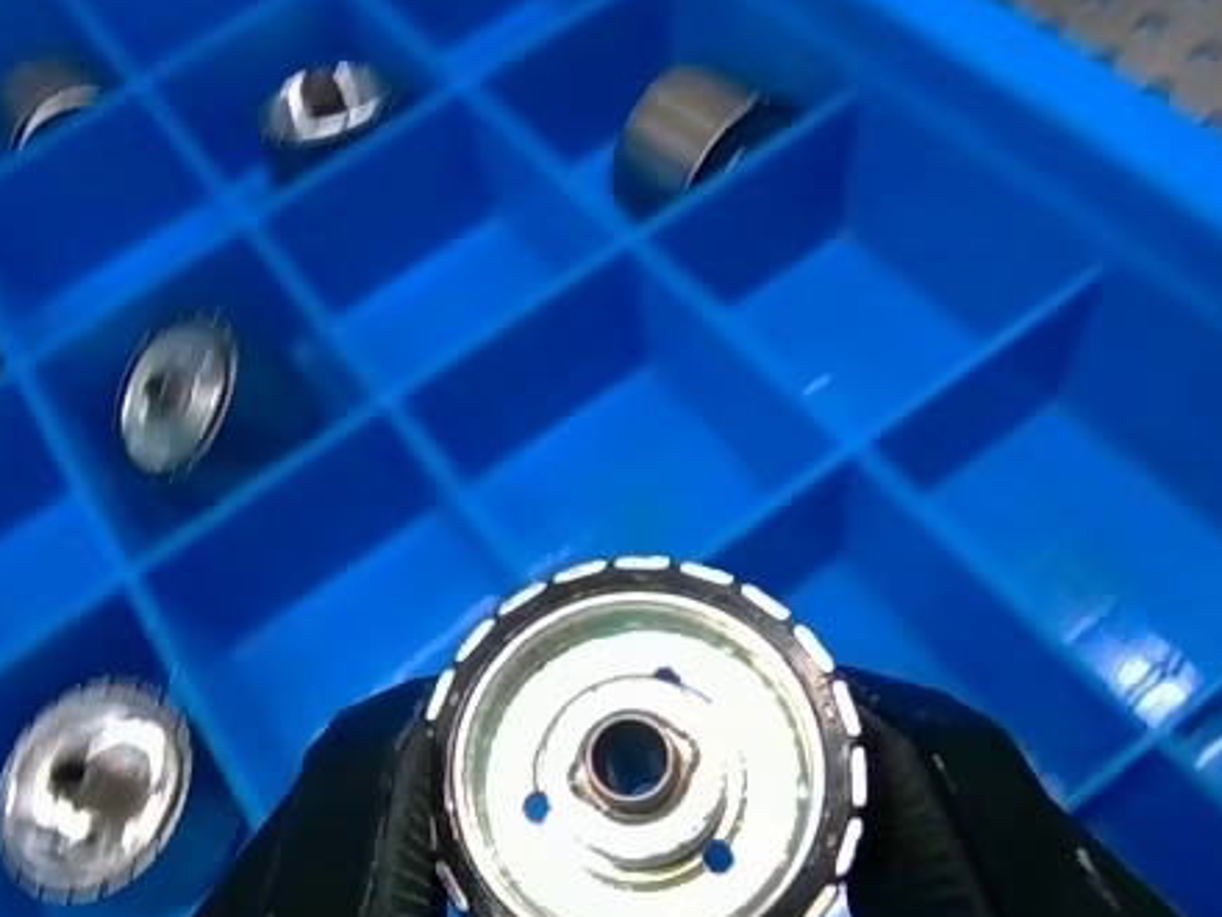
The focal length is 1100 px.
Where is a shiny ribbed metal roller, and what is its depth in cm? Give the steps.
Location: (645, 732)
Edge pixels: (442, 796), (863, 766)
Apparent size = √((863 − 442)² + (796 − 766)²) = 422 px
True size ≈ 3.5 cm
Depth = focal length × true size / apparent size = 1100 × 3.5 / 422 = 9.1 cm
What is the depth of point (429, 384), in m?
0.18
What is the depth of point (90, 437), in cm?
20.4
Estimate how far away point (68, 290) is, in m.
0.25
